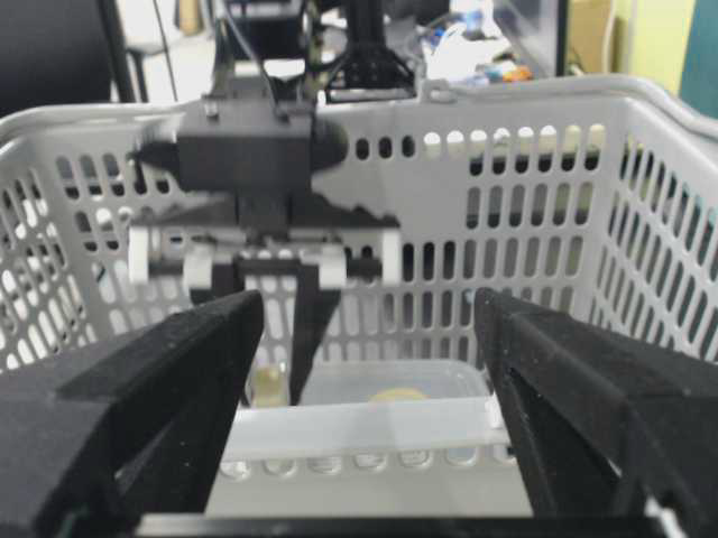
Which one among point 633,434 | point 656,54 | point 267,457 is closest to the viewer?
point 633,434

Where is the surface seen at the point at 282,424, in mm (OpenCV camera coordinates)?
(-22, 44, 221)

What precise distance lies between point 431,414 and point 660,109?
11.54 inches

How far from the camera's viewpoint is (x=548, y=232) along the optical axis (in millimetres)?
489

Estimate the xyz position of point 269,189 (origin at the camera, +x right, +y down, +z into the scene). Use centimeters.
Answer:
(-4.0, -4.2, 34.2)

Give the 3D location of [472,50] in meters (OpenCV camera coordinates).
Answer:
(0.196, -0.380, 1.211)

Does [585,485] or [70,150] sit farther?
[70,150]

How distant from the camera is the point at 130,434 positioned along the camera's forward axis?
0.294ft

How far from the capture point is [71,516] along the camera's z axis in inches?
3.07

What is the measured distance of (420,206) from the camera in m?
0.481

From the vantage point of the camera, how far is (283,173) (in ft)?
1.100

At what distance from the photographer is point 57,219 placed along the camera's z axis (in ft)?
1.544

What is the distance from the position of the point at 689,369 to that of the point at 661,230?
34.1 centimetres

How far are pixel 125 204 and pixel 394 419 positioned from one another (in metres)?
0.317

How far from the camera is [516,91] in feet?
1.467

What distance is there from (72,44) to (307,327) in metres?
1.301

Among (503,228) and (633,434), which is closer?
(633,434)

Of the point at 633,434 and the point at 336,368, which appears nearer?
the point at 633,434

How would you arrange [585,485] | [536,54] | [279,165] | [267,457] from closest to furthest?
[585,485] < [267,457] < [279,165] < [536,54]

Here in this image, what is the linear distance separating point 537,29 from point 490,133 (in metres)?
0.647

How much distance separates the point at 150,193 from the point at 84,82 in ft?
3.705

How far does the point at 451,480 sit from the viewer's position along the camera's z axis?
0.833 feet

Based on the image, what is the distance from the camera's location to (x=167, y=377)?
0.332 feet
